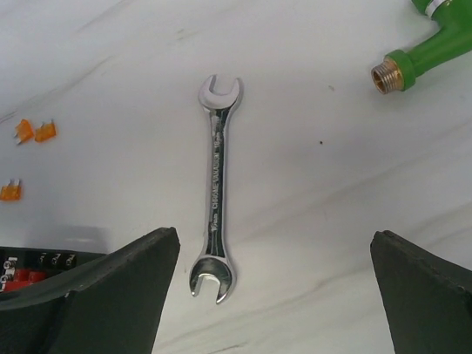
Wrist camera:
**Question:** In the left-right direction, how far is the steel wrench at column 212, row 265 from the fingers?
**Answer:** I'd say 4.2 cm to the left.

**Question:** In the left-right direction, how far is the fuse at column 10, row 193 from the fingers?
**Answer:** I'd say 22.7 cm to the left.

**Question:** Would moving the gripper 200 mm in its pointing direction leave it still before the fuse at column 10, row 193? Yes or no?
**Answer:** no

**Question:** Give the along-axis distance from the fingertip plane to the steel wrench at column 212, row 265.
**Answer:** 3.3 cm forward.

